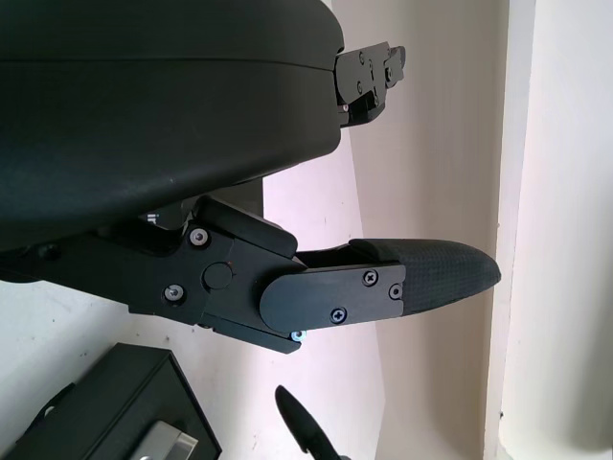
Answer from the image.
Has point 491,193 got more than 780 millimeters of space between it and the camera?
Nope.
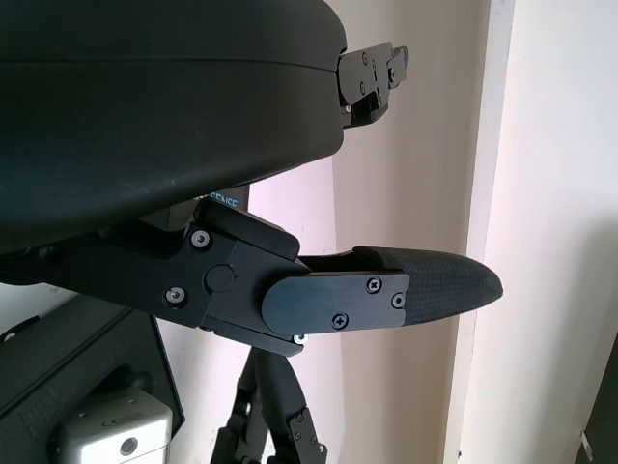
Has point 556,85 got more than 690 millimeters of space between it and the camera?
Nope.
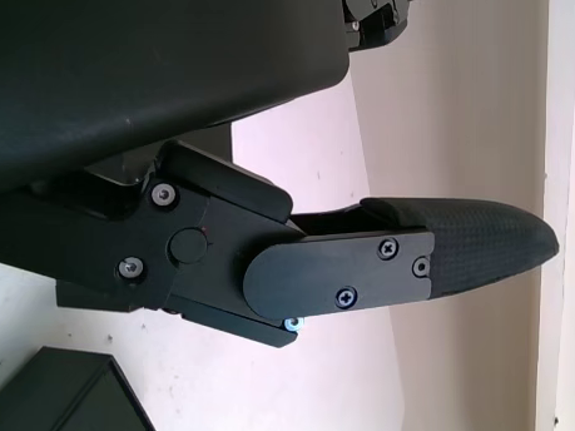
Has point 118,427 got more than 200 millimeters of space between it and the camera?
Nope.
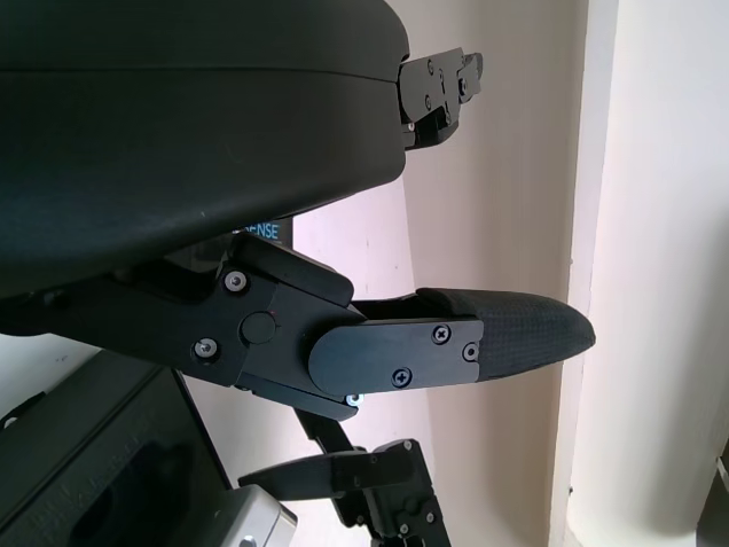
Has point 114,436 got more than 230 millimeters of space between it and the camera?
Nope.
